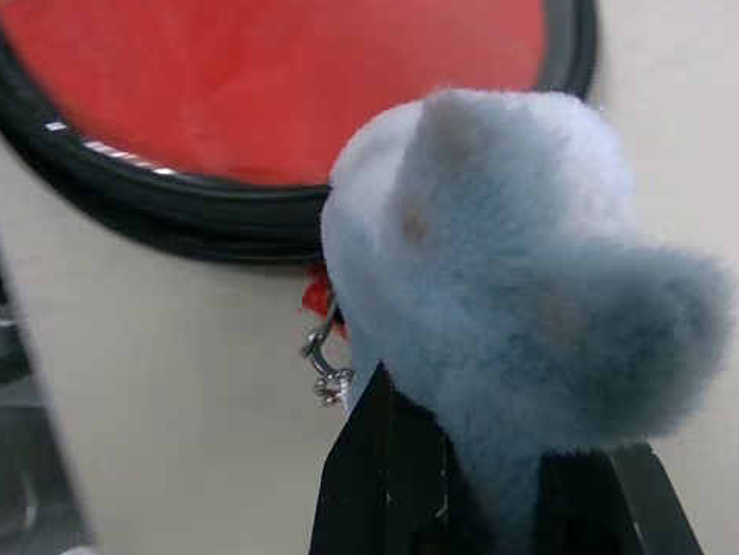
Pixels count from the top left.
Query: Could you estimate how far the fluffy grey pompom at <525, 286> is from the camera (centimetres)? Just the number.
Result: 5.7
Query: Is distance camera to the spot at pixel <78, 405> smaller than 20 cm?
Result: yep
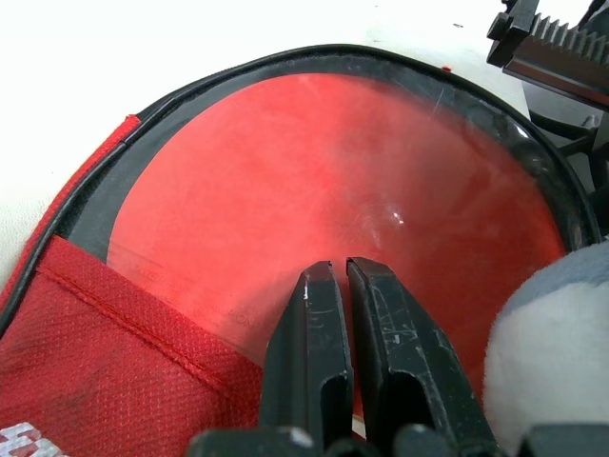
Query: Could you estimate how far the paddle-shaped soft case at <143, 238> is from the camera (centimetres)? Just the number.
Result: 10.1
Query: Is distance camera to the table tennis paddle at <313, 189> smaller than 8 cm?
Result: nope
